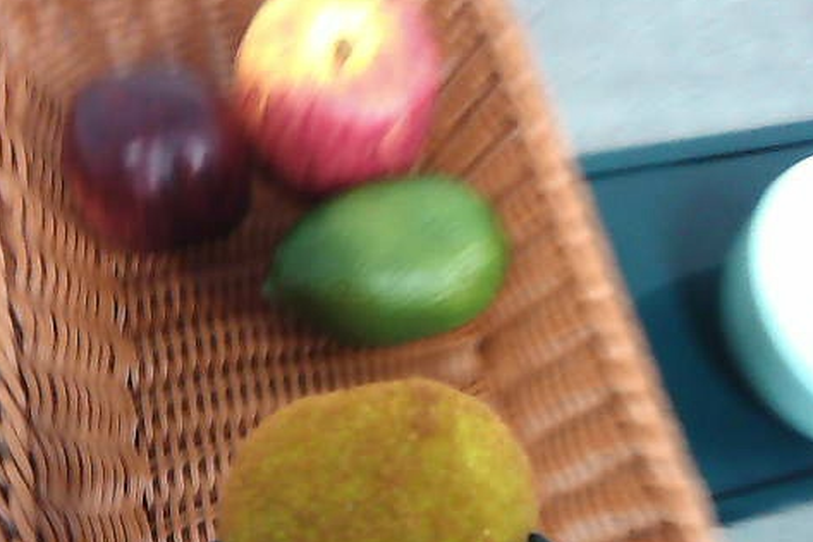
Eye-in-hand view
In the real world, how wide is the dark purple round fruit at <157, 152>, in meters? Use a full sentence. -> From the image, the width of the dark purple round fruit at <157, 152> is estimated at 0.056 meters.
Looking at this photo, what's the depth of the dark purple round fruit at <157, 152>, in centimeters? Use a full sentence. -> From the lens, the dark purple round fruit at <157, 152> is about 24.3 centimeters away.
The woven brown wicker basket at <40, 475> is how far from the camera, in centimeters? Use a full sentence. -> The estimated depth of the woven brown wicker basket at <40, 475> from the camera is 21.9 centimeters.
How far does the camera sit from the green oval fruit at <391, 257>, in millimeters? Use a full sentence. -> Looking through the camera, the green oval fruit at <391, 257> is about 250 millimeters away.
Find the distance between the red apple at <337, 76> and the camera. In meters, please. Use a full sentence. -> In this image, the depth of the red apple at <337, 76> is roughly 0.249 meters.
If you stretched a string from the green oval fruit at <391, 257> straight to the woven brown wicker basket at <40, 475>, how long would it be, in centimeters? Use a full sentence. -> The woven brown wicker basket at <40, 475> lies at a distance from the green oval fruit at <391, 257> of about 12.3 centimeters.
